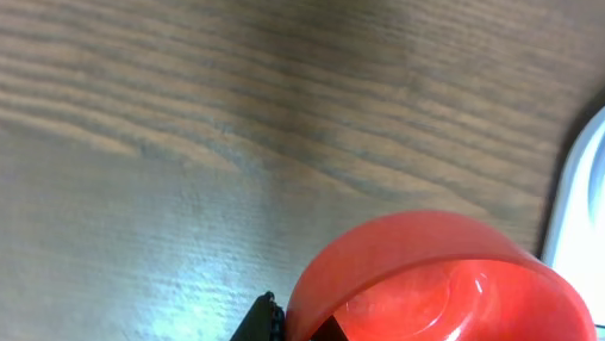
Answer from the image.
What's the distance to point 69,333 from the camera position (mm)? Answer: About 222 millimeters.
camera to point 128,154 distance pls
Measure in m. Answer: Approximately 0.222 meters.
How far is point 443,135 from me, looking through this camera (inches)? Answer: I'd estimate 9.6 inches.
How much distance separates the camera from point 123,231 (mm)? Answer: Somewhere near 224 millimeters.
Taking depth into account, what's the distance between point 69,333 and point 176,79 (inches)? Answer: I'd say 6.4 inches.
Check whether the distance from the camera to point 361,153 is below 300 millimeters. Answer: Yep.
